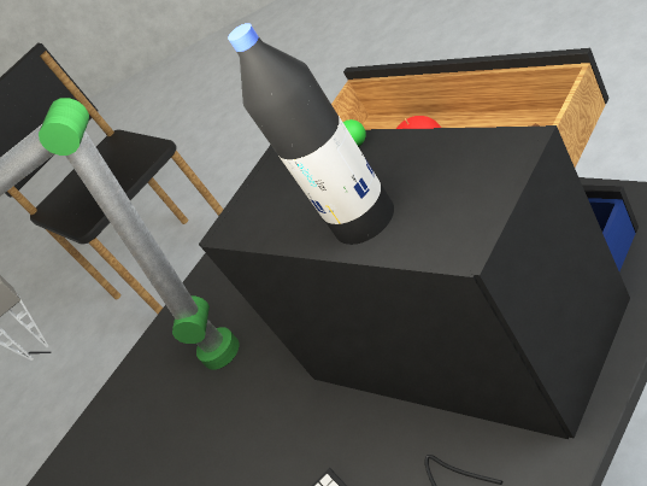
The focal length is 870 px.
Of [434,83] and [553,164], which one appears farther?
[434,83]

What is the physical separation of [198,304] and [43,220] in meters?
1.433

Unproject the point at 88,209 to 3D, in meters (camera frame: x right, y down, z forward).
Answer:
(-0.738, -0.106, 2.751)

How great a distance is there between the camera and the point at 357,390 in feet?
4.733

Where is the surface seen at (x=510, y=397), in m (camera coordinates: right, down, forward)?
(0.253, 0.209, 1.177)

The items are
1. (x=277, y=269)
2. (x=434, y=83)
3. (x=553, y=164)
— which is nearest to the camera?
(x=553, y=164)

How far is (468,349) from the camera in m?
1.127

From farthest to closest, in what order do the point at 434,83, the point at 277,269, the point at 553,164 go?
the point at 434,83
the point at 277,269
the point at 553,164

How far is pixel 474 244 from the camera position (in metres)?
1.017

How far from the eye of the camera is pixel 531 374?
43.32 inches

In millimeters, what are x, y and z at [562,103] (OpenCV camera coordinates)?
(352, -206, 1273)

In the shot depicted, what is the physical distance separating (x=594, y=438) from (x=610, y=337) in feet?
0.520

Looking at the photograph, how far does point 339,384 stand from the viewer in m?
1.465

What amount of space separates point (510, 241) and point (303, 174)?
260 mm

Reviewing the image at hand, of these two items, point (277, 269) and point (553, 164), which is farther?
point (277, 269)

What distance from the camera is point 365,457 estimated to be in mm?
1340

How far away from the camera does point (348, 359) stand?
136.0cm

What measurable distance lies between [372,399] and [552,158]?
52.8 cm

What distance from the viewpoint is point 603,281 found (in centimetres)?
122.1

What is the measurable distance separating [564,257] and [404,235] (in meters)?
0.219

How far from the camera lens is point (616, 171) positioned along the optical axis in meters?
2.390

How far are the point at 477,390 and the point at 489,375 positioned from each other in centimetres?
6.2
